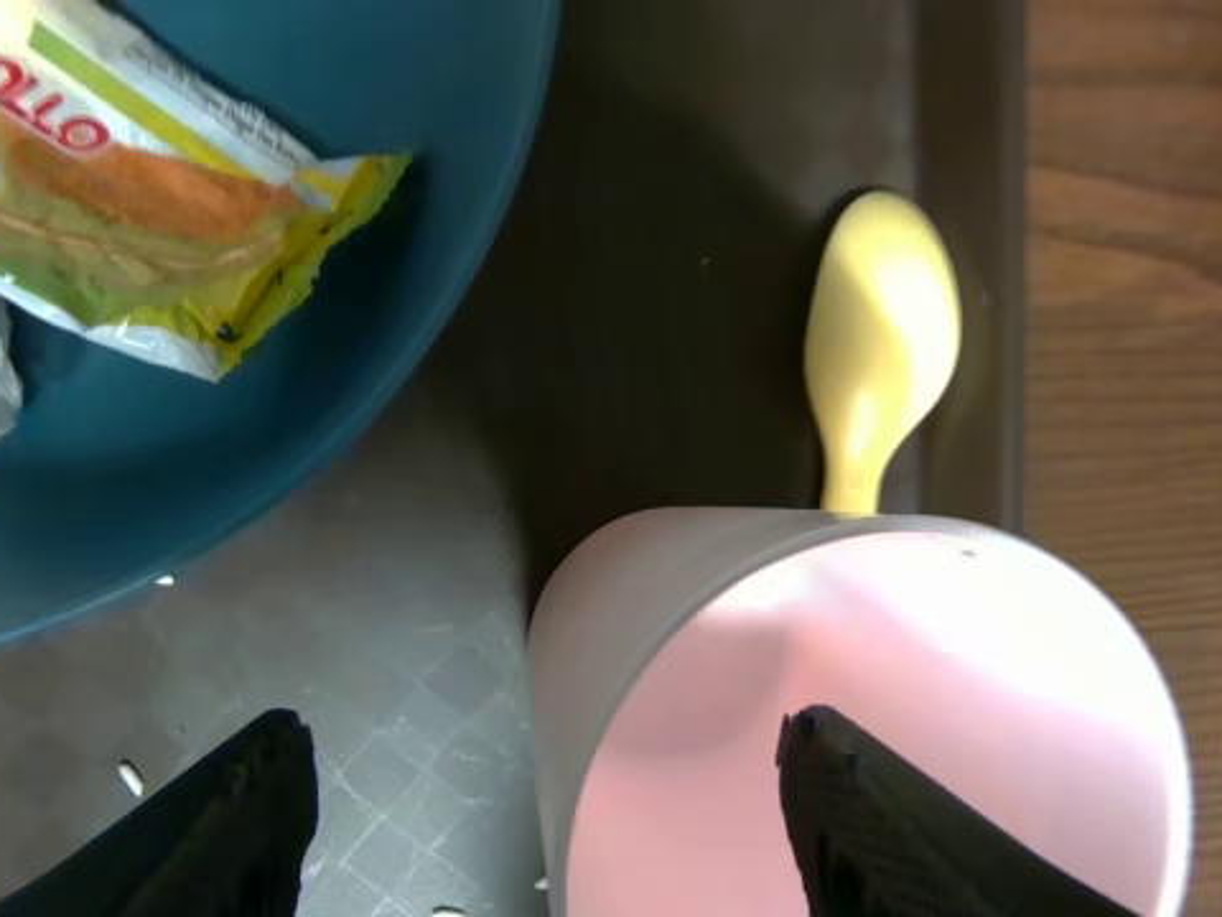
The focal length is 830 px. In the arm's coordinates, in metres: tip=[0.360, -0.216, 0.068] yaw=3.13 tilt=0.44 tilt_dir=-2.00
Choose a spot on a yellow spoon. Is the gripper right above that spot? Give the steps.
Yellow spoon: pixel (882, 327)
Spot straight below the gripper: (532, 752)
Error right in the image ~ 0.083 m
Error up in the image ~ 0.058 m
Image right, in the arm's axes = (cos(yaw), sin(yaw)) = (cos(3.13), sin(3.13)) = (-1.000, 0.012)
Image up, in the arm's axes = (-sin(yaw), cos(yaw)) = (-0.012, -1.000)
Move = error right * image right + error up * image up = 0.083 * (-1.000, 0.012) + 0.058 * (-0.012, -1.000) = (-0.084, -0.057) m
Target = tip + move = (0.360, -0.216) + (-0.084, -0.057) = (0.276, -0.273) m
Distance to move = sqrt((-0.084)**2 + (-0.057)**2) = 0.102 m
Lined up (within 0.02 m)? 0.102 >= 0.02, so no
